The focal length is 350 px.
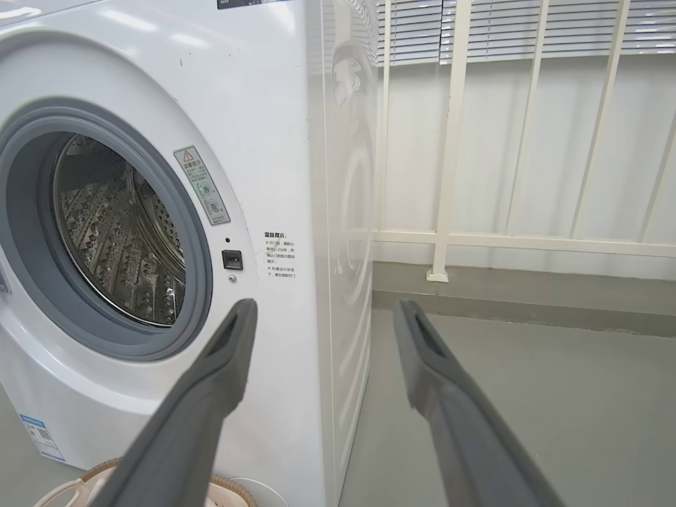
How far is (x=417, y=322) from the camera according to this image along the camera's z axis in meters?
0.090

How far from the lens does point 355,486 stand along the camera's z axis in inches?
23.04

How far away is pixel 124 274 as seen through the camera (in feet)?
2.235

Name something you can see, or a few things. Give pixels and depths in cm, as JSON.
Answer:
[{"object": "cream railing", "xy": [569, 243], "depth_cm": 112.1}]

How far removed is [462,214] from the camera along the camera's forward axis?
1.194 metres

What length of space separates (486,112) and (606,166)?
1.299 feet

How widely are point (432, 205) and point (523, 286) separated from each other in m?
0.402

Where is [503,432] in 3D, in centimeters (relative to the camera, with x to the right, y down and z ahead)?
(2.9, 3.2, 6.3)

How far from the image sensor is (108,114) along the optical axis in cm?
33.0

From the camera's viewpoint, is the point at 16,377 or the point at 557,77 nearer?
the point at 16,377

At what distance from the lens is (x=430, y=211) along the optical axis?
119.3cm

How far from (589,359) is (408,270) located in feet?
1.840

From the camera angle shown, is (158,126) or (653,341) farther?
(653,341)

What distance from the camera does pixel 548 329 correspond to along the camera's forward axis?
105.6 cm

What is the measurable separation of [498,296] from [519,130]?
51.3cm

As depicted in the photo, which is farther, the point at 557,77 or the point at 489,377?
the point at 557,77

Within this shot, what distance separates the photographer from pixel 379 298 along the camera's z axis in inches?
43.91

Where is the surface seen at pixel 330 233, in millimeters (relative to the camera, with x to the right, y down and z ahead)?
(-9, -21, 365)
